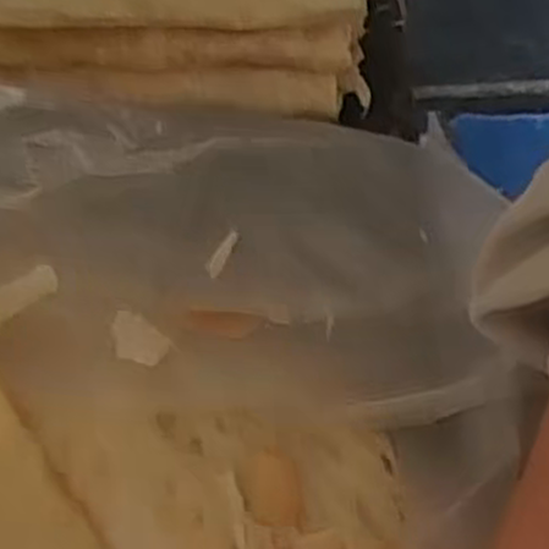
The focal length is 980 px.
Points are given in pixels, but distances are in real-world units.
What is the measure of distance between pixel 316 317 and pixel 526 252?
0.11m

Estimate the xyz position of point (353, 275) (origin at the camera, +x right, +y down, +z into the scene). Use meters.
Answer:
(0.035, 0.000, 0.437)

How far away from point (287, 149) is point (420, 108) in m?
1.26

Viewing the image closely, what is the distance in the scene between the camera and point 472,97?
1.68 meters

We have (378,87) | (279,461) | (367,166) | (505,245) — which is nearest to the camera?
(505,245)

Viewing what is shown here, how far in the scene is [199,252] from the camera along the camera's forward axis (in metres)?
0.43

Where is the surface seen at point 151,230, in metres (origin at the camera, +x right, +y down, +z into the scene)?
(-0.053, -0.019, 0.427)

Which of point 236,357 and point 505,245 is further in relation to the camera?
point 236,357

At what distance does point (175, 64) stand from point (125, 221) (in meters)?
0.14

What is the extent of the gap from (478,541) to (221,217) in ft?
0.57

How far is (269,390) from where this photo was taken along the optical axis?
1.346ft

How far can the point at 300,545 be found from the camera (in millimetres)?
379

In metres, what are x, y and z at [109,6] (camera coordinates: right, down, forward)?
(-0.085, -0.139, 0.507)

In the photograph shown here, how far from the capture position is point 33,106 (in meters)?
0.45

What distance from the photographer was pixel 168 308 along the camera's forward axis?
0.41 meters

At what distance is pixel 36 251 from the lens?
0.42 m

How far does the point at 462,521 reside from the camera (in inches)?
13.70

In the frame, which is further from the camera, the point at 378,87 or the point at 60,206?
the point at 378,87

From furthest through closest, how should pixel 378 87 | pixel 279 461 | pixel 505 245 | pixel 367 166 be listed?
pixel 378 87, pixel 367 166, pixel 279 461, pixel 505 245

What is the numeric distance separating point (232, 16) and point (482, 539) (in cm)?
29.7

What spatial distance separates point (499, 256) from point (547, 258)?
2.5 centimetres

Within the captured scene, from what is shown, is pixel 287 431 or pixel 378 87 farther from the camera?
pixel 378 87

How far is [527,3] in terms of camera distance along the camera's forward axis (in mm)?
1776
